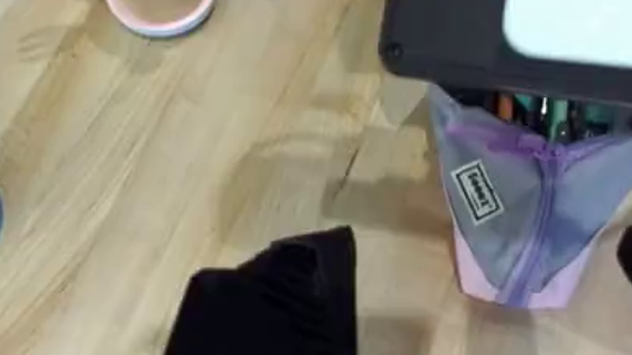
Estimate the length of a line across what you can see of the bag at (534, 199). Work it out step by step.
Physical size ≈ 10.2 cm
Edge pixels: (517, 307), (545, 138)
Size in the image = √((545 - 517)² + (307 - 138)²) = 171 px
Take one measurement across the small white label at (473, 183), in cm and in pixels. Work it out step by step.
Physical size ≈ 3.7 cm
Edge pixels: (464, 165), (490, 218)
Size in the image = √((490 - 464)² + (218 - 165)²) = 59 px
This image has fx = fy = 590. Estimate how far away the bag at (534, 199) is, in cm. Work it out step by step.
Depth = focal length · physical size / size in the image = 590 · 10.2 / 171 = 35.2 cm
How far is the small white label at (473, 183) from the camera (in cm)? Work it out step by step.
Depth = focal length · physical size / size in the image = 590 · 3.7 / 59 = 37.0 cm
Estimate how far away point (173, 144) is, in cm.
41.2
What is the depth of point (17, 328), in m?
0.37
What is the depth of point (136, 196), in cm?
39.9
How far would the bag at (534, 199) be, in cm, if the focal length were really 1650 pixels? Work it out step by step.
Depth = focal length · physical size / size in the image = 1650 · 10.2 / 171 = 98.4 cm
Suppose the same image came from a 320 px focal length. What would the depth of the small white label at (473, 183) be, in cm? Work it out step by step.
Depth = focal length · physical size / size in the image = 320 · 3.7 / 59 = 20.1 cm
